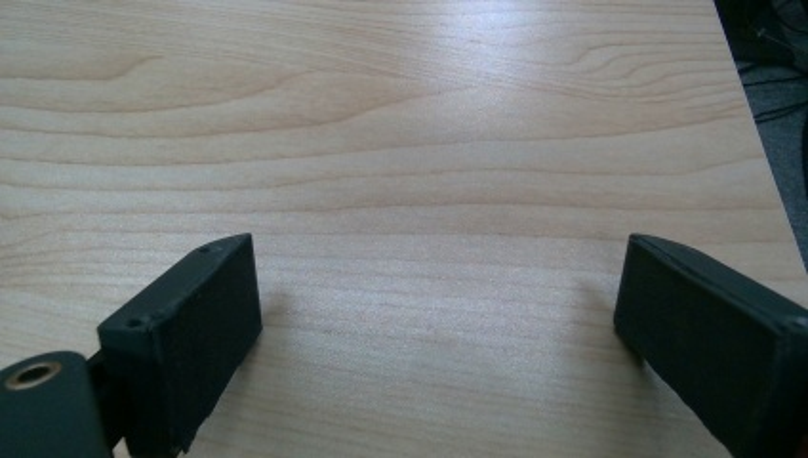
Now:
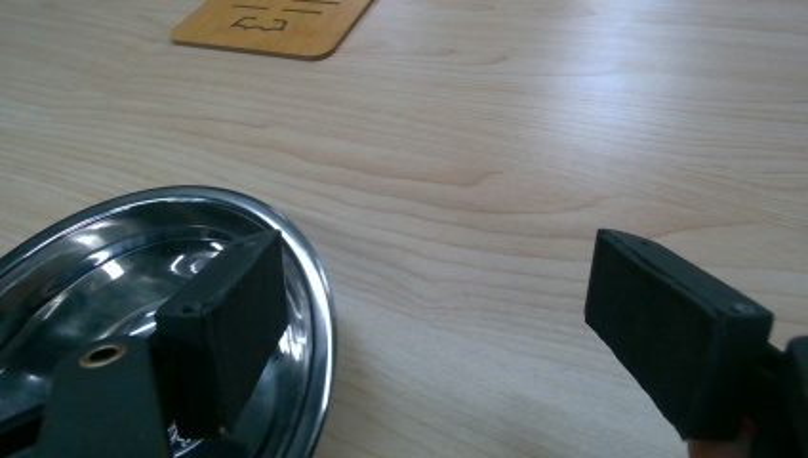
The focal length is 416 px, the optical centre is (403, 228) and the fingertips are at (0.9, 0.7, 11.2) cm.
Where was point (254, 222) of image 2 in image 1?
out of view
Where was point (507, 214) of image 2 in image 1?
[155, 111]
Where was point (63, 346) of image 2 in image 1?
out of view
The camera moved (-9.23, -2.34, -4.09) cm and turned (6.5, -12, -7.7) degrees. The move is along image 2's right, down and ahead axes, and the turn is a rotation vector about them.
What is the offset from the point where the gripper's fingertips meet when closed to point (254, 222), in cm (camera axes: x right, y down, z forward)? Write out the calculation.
In image 1: out of view, so can't triangulate
Depth ≈ 14.6 cm
Right of the camera = (x - centre x) × depth / focal length = (254 - 403) × 14.6 / 416 = -5.2 cm
Down from the camera = (y - centre y) × depth / focal length = (222 - 228) × 14.6 / 416 = -0.2 cm
From the fingertips = (right, down, depth) - fingertips = (-5.2, -0.2, 14.6) - (0.9, 0.7, 11.2) = (-6.1, -0.9, 3.4) cm
Would closing now pinch that exact spot? no
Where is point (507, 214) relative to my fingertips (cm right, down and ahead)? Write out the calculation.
In image 1: (155, 111)
Lens distortion: small
Without the rotation = (155, 111) rotated by (-6.5, 12, 7.7) degrees = (278, 146)
Shift in x = 278 - 507 = -229 px
Pixels from centre = 278 - 403 = -125 px
Depth = (focal length × move right - pixels from centre × move ahead) / shift = (416 × (-9.23) - (-125) × (-4.09)) / (-229) = (-3839.68 - 511.25) / (-229) = -4350.93 / (-229) = 19.0 cm
Right of the camera = (x - centre x) × depth / focal length = (507 - 403) × 19.0 / 416 = 4.8 cm
Down from the camera = (y - centre y) × depth / focal length = (214 - 228) × 19.0 / 416 = -0.6 cm
From the fingertips = (right, down, depth) - fingertips = (4.8, -0.6, 19.0) - (0.9, 0.7, 11.2) = (3.9, -1.3, 7.8) cm
Would closing now pinch that exact spot? no
